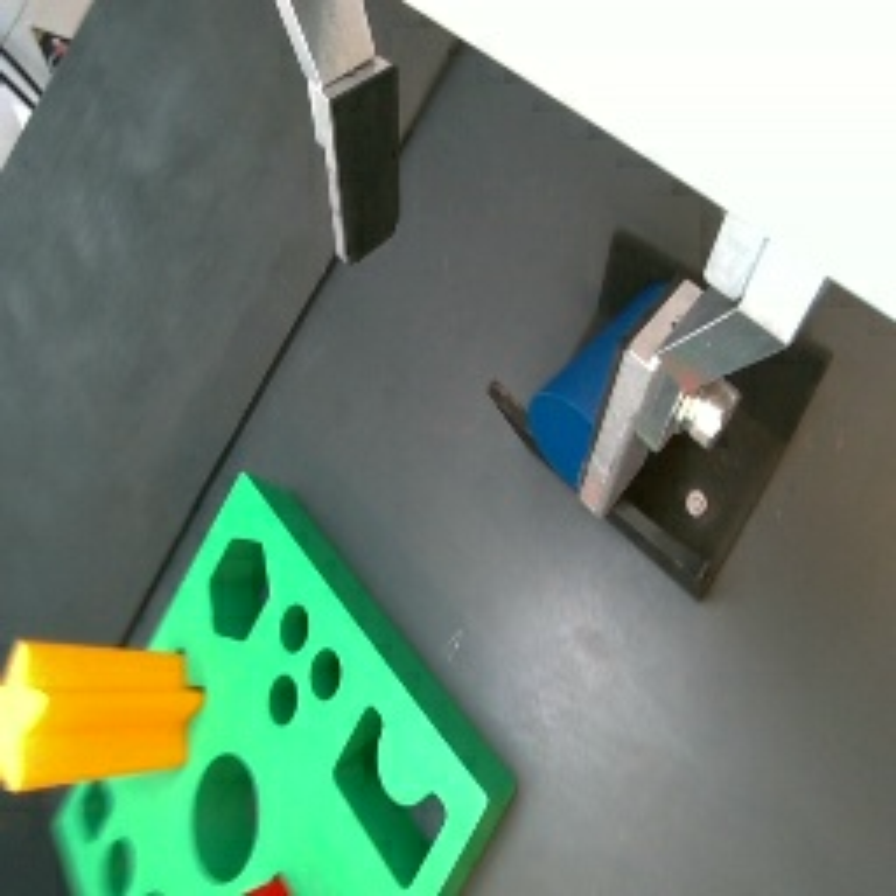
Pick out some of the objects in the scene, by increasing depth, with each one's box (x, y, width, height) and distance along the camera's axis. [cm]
- blue cylinder: [528, 284, 140, 206], 24.9 cm
- yellow plastic block: [0, 640, 203, 151], 27.7 cm
- green shape sorter board: [52, 476, 462, 420], 30.5 cm

